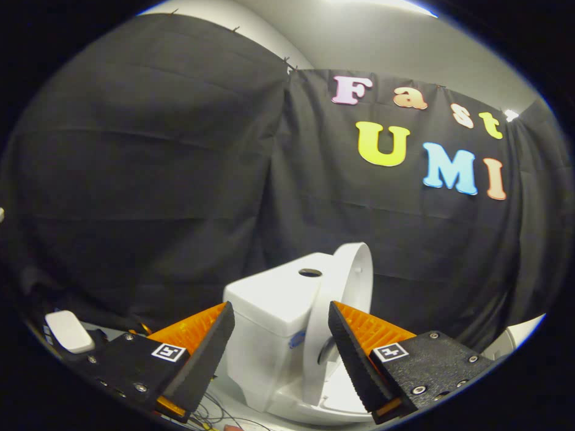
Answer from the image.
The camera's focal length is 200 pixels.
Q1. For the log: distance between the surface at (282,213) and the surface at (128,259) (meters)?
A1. 0.815

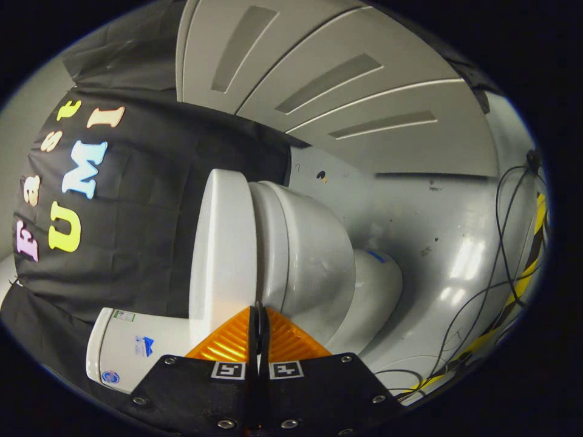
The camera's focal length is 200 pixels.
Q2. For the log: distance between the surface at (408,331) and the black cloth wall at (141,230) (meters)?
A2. 1.118

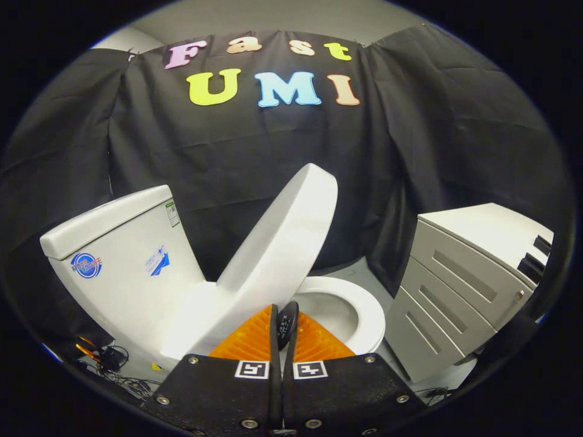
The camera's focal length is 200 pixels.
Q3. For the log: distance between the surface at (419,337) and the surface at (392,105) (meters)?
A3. 1.319

